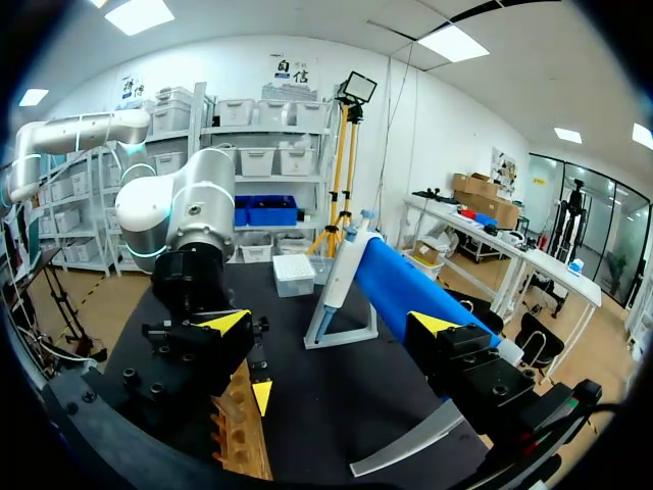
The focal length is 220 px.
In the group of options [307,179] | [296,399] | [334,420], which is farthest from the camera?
[307,179]

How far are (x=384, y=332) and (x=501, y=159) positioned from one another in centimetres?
451.6

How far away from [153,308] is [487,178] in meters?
4.284

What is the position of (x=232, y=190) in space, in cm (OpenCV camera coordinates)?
(-14.9, -7.3, 29.6)

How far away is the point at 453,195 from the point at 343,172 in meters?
1.929

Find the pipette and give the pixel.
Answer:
[335, 286]

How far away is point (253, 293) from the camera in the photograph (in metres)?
0.565

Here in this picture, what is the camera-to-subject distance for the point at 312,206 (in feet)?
7.891

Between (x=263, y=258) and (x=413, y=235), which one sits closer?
(x=263, y=258)

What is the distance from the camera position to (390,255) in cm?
24.5

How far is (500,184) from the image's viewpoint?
321.1 centimetres

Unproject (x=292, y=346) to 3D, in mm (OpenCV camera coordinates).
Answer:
(-82, 228, 409)

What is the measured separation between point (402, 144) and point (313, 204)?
4.539 feet

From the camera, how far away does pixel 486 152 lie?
9.596ft

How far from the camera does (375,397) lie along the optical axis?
11.85 inches

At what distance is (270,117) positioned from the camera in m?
1.526

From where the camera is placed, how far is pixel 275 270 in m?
0.575
